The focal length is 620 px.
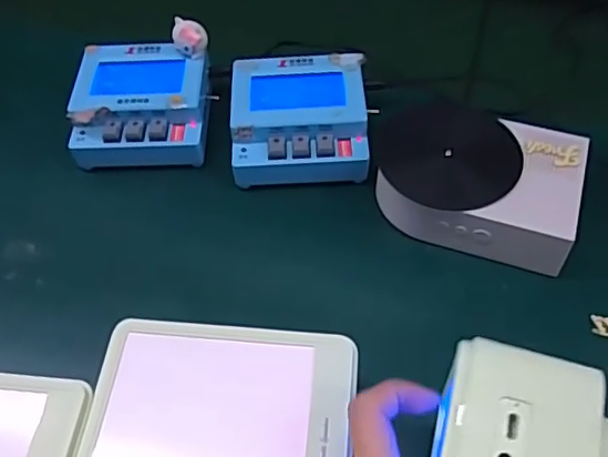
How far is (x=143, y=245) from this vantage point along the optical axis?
44.9 centimetres

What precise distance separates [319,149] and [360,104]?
0.045 meters

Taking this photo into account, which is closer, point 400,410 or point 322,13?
point 400,410

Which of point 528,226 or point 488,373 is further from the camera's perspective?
point 528,226

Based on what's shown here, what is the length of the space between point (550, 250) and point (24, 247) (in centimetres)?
36.7

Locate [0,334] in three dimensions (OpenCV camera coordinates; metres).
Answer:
(-0.202, 0.070, 0.407)

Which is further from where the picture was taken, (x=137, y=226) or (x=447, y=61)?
(x=447, y=61)

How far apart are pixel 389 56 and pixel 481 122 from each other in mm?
206

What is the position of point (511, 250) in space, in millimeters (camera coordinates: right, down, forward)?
(135, 14, 407)

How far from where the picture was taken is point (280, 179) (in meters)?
0.460

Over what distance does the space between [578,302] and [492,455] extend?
215mm

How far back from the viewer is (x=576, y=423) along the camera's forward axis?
0.226m

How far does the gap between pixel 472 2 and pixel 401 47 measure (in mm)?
85

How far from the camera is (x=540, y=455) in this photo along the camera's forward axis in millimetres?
222

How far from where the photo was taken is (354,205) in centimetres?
46.5

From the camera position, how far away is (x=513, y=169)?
1.375 feet

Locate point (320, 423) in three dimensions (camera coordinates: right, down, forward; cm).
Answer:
(0.8, 10.0, 31.7)

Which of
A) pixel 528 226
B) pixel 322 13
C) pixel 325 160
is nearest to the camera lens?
pixel 528 226

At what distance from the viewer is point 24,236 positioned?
45.7cm

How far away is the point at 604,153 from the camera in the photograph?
47.9 centimetres

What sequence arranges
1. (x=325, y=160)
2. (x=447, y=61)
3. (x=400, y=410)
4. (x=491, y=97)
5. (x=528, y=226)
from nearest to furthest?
(x=400, y=410) < (x=528, y=226) < (x=325, y=160) < (x=491, y=97) < (x=447, y=61)

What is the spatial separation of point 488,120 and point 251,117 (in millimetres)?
171

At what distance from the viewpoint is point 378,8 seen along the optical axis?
690 mm
